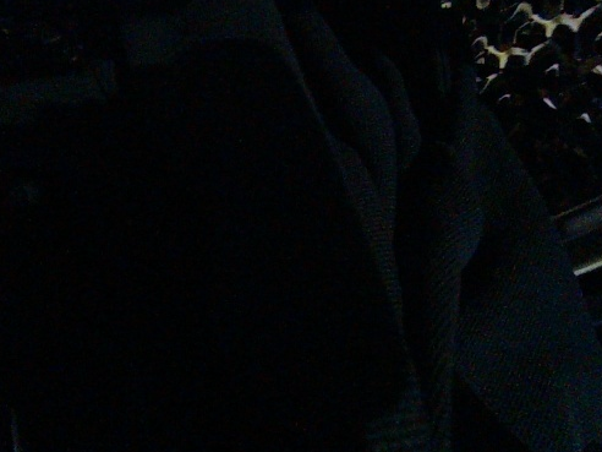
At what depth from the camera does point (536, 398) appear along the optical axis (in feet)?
0.277

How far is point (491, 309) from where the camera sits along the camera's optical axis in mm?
88

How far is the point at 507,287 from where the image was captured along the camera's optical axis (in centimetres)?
9.1

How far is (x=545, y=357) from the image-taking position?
8.7 cm

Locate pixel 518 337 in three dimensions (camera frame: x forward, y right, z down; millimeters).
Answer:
(86, 38, 20)

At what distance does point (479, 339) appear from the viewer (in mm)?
86

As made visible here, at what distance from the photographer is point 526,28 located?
0.292 metres

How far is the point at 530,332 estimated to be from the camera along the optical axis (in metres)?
0.087

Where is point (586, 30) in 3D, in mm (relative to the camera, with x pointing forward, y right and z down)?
(267, 160, -110)

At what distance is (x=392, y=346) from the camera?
6.7 centimetres

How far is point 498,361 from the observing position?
8.4 centimetres
